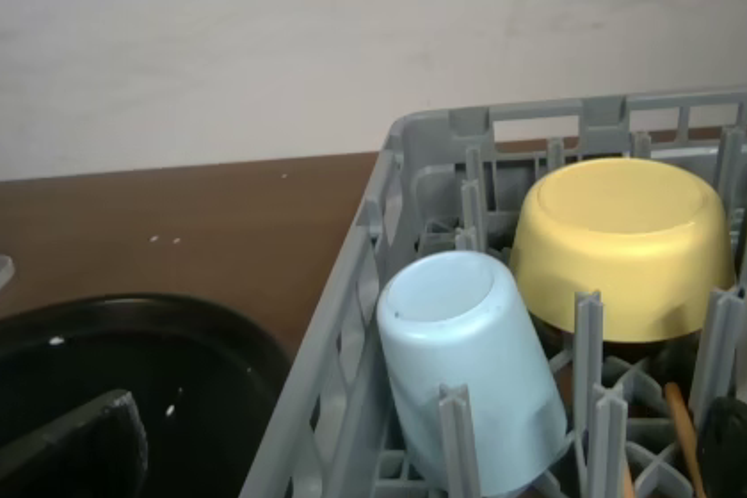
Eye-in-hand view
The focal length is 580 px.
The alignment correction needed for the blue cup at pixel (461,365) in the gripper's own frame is 18mm to the right and 71mm down.
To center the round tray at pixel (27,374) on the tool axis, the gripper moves 259mm to the left and 187mm down.
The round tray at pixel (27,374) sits 394mm from the gripper's fingertips.
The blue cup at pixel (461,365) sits 125mm from the gripper's fingertips.
